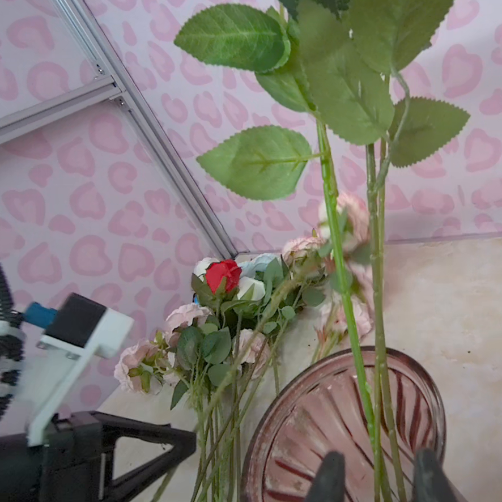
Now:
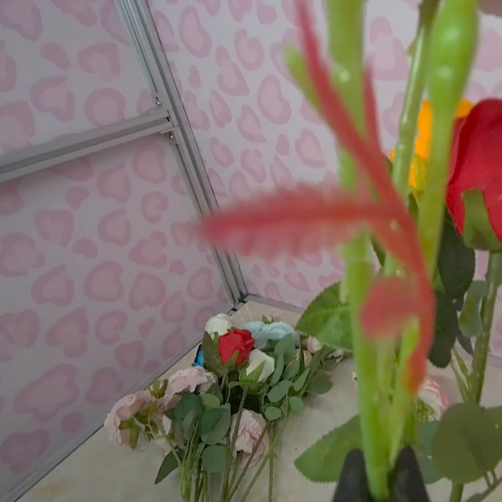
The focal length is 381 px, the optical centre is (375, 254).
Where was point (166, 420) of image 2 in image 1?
[170, 355]
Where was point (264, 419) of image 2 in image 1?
[263, 334]
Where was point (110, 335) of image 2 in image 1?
[108, 307]
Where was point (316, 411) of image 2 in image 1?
[312, 320]
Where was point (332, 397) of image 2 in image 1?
[326, 305]
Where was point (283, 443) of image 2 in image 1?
[284, 352]
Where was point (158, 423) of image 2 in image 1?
[166, 365]
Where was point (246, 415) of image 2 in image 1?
[244, 333]
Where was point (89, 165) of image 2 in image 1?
[46, 141]
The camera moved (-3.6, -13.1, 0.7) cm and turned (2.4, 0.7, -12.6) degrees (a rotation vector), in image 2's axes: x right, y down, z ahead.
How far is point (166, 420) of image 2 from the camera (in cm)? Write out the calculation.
Match in image 1: (170, 355)
Lens distortion: small, but non-square pixels can throw off triangulation
Depth ≈ 55.3 cm
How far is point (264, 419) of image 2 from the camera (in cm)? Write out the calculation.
Match in image 1: (263, 334)
Lens distortion: small, but non-square pixels can throw off triangulation
Depth ≈ 56.0 cm
